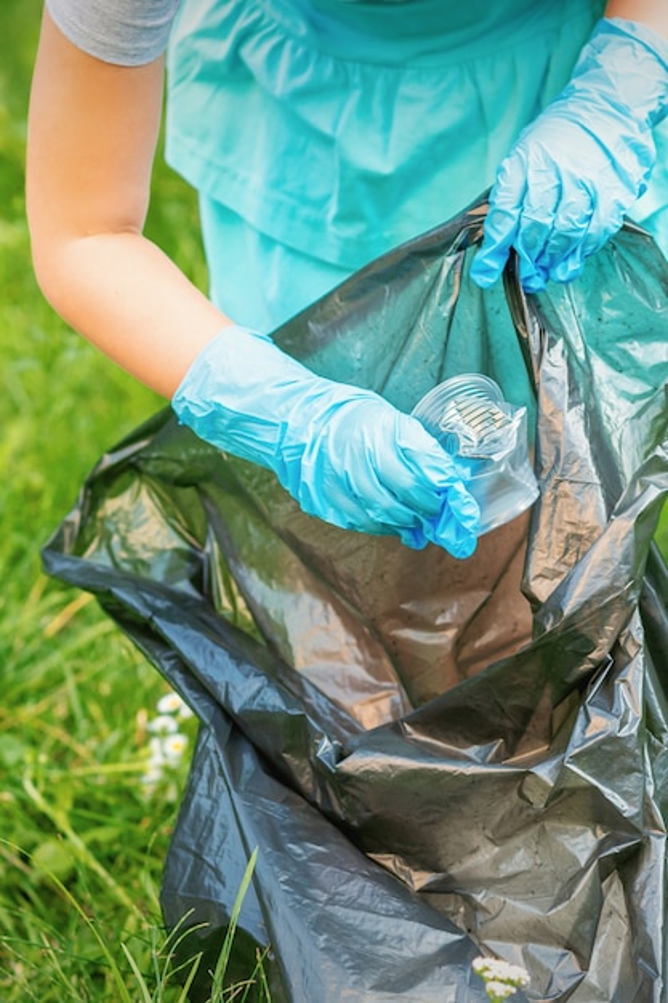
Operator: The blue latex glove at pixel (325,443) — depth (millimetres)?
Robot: 1157mm
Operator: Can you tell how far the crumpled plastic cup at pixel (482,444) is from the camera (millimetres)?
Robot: 1153mm
